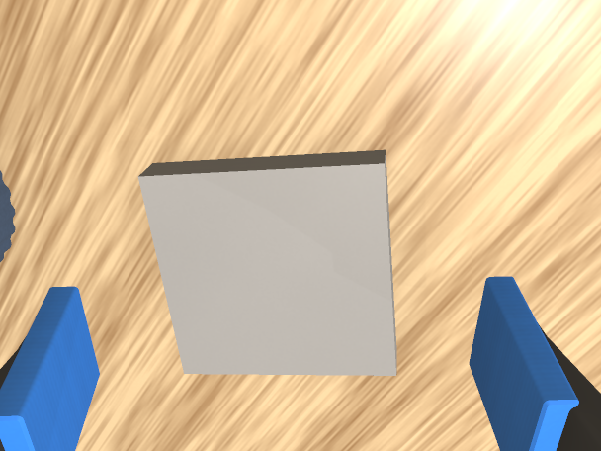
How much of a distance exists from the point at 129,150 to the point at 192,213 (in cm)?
2.2

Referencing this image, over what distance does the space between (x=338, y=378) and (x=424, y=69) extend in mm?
83

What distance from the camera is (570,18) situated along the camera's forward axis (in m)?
0.119

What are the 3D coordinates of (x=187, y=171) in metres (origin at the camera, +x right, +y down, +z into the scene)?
(-0.025, -0.012, 0.137)

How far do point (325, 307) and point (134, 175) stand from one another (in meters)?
0.055

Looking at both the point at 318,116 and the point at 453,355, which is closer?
the point at 318,116

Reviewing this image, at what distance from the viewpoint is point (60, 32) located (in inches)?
5.33

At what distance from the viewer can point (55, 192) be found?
15.3cm

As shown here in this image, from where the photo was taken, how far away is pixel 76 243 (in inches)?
6.24

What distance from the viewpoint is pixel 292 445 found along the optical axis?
0.177 meters

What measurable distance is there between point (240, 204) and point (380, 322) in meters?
0.043

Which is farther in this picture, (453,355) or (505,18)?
(453,355)

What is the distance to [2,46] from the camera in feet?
0.455

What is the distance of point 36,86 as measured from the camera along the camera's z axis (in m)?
0.142

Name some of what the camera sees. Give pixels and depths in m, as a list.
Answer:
- tile (277,263): 0.141 m

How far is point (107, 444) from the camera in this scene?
18.8 centimetres

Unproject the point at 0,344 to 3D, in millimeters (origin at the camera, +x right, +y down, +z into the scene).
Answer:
(-86, 34, 177)
